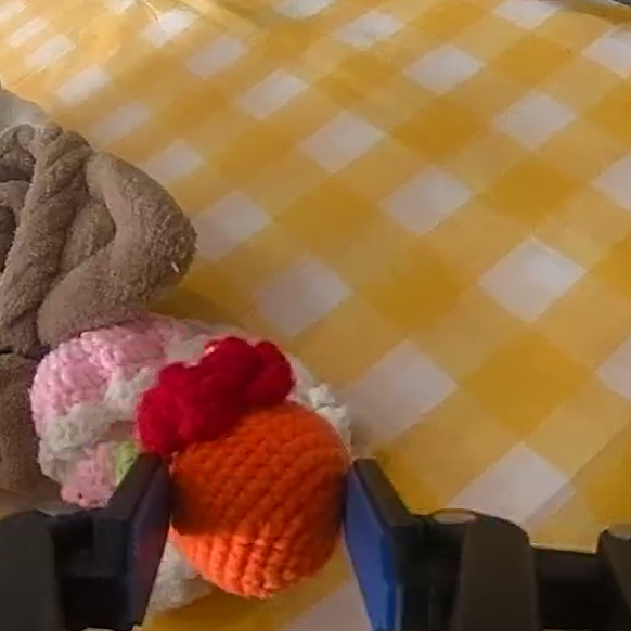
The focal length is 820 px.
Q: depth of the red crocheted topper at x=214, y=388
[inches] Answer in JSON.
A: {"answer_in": 5.5}
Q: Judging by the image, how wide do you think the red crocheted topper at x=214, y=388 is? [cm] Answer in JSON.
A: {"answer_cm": 1.4}
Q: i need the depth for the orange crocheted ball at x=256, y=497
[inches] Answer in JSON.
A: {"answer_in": 5.1}
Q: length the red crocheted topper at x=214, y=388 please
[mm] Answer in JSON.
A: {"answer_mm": 30}
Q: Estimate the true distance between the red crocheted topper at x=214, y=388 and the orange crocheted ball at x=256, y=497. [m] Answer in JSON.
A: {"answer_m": 0.021}
